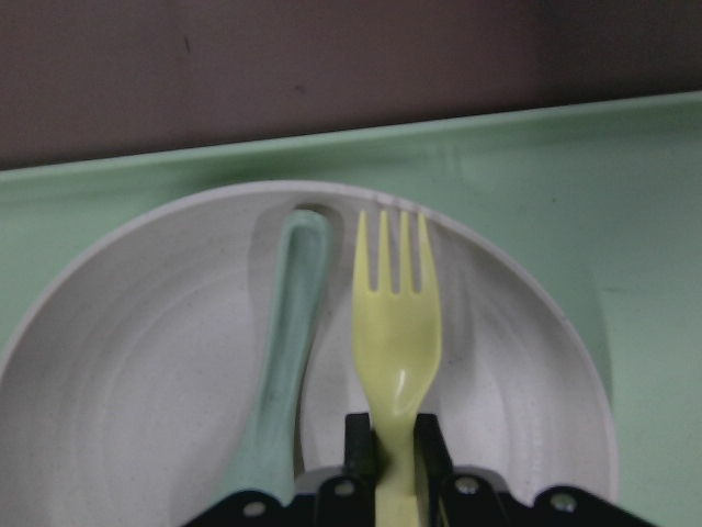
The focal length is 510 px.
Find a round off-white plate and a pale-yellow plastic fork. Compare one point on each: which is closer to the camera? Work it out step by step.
Round off-white plate: at (129, 368), depth: about 17.1 cm
Pale-yellow plastic fork: at (396, 318), depth: about 14.9 cm
Comparison: 14.9 < 17.1
Answer: pale-yellow plastic fork
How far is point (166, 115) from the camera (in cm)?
16.4
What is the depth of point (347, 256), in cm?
16.9
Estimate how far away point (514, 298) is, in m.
0.166
